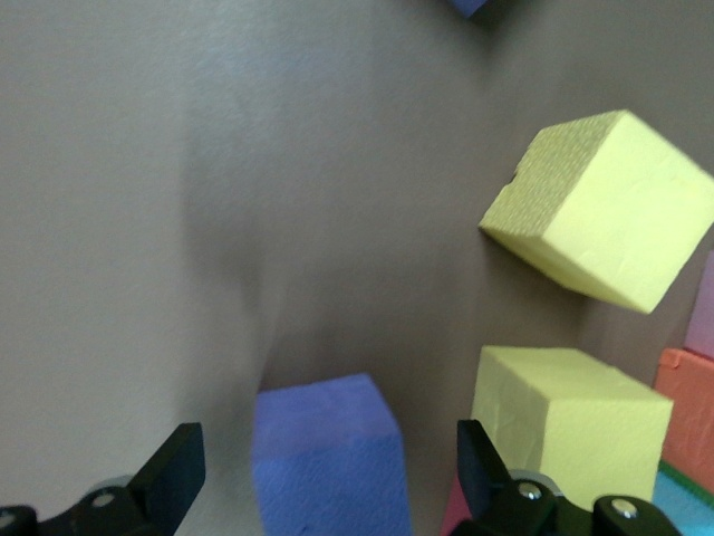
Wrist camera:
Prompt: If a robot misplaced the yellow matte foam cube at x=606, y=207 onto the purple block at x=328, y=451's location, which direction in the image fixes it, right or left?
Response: right

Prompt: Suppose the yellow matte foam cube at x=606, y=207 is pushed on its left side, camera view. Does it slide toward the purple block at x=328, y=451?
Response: no

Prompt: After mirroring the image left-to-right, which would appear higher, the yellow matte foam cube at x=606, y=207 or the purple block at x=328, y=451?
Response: the yellow matte foam cube

